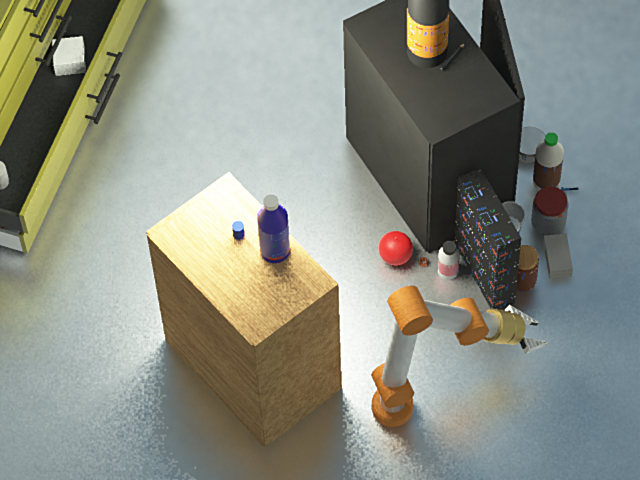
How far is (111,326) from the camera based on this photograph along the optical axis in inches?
202.07

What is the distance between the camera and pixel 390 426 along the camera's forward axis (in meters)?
4.982

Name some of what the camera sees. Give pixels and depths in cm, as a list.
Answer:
- bottle (448, 261): 510.6 cm

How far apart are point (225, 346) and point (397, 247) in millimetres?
592

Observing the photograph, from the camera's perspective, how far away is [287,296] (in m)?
4.620

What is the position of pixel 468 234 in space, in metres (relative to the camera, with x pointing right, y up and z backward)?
(0.333, 0.012, -5.070)

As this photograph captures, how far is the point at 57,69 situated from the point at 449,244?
102.7 centimetres

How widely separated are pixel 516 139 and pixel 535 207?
0.775 feet

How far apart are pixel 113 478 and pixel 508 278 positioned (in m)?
0.976

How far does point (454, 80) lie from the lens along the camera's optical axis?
16.066 feet

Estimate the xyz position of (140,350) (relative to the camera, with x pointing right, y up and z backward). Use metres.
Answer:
(-0.405, -0.249, -5.099)

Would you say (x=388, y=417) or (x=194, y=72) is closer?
(x=388, y=417)

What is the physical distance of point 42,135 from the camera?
207.35 inches

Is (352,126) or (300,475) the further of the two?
(352,126)

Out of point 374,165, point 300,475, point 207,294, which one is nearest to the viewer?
point 207,294

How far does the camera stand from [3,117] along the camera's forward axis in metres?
5.110

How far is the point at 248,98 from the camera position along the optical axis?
544.1 cm

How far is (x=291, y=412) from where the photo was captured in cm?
493.5
